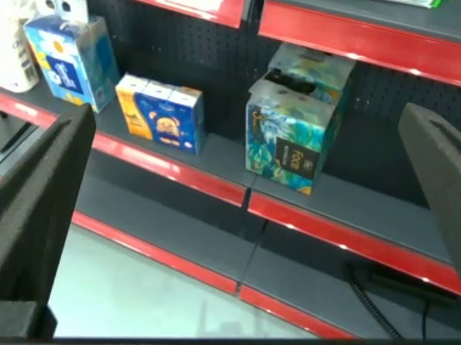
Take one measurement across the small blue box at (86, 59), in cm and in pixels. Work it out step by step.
Physical span ≈ 14.9 cm
Edge pixels: (44, 71), (112, 52)
Span in pixels = √((112 - 44)² + (71 - 52)²) = 71 px
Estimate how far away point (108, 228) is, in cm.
107.2
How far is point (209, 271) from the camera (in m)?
0.997
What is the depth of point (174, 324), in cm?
105.8
